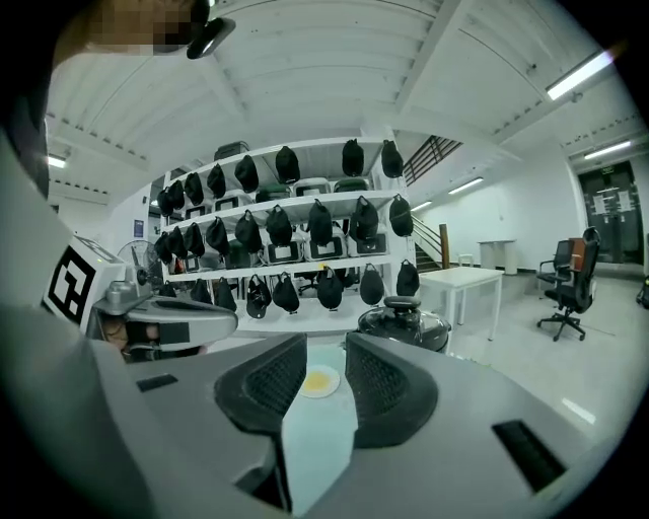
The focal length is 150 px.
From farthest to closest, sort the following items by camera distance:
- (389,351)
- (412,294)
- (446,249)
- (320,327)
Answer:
(446,249)
(320,327)
(412,294)
(389,351)

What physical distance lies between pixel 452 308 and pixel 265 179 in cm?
202.4

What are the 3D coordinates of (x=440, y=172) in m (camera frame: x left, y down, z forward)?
(-3.142, -2.287, 3.131)

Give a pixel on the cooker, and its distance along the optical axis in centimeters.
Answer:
(402, 321), 34.8 centimeters

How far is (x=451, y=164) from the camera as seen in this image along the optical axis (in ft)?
8.75

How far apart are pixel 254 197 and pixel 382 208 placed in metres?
1.12

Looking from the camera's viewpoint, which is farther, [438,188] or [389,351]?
[438,188]

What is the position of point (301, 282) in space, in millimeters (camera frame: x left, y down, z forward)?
(461, 531, 3438)

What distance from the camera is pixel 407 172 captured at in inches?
170.95

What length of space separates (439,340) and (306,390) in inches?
16.14

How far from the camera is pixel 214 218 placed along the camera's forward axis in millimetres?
929

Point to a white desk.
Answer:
[466,277]

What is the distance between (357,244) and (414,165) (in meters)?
4.75

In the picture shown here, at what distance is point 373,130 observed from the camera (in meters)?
1.37

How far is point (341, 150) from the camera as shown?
1.01 meters

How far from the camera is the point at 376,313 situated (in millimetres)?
441

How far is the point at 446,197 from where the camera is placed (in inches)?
143.50

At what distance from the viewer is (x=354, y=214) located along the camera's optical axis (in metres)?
0.87
